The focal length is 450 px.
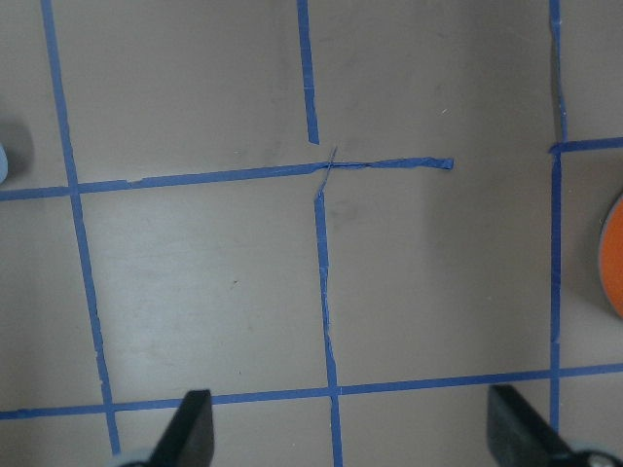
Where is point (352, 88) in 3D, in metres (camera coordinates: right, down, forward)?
(0.038, -0.142, 0.442)

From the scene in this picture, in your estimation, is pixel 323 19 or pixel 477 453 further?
pixel 477 453

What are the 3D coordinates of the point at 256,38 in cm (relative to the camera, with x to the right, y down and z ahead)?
(-5.5, -18.8, 43.5)

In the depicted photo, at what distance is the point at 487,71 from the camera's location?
0.439 metres

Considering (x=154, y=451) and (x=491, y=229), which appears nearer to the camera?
(x=154, y=451)

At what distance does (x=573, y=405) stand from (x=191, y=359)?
1.387 feet

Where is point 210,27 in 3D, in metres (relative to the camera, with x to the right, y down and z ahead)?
(-0.098, -0.197, 0.433)

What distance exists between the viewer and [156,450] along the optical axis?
0.367ft

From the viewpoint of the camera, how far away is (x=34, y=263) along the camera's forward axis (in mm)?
469

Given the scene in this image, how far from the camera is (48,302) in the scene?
477mm

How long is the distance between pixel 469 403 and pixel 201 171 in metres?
0.380

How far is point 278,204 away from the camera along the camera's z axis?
0.461 metres

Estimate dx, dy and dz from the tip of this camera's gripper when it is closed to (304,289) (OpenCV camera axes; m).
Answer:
(-0.022, 0.001, 0.315)

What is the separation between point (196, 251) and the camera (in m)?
0.468

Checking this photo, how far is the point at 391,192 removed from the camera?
0.459 m

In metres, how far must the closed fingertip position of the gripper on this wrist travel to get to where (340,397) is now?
0.357

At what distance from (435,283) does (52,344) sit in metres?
0.414

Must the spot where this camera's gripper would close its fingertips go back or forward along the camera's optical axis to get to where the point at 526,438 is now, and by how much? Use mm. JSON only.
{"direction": "back", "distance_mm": 42}

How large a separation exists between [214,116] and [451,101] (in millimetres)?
233

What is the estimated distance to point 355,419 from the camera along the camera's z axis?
500 millimetres

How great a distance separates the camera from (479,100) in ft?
1.456

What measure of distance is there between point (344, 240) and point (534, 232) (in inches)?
7.72

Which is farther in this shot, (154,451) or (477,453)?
(477,453)

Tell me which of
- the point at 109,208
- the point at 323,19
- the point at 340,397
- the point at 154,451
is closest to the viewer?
the point at 154,451

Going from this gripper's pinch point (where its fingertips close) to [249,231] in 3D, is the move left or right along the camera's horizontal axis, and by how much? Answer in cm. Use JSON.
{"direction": "left", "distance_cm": 7.7}

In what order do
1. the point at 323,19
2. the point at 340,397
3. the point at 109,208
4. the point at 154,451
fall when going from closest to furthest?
the point at 154,451
the point at 323,19
the point at 109,208
the point at 340,397

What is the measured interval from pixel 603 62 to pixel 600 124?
0.058 metres
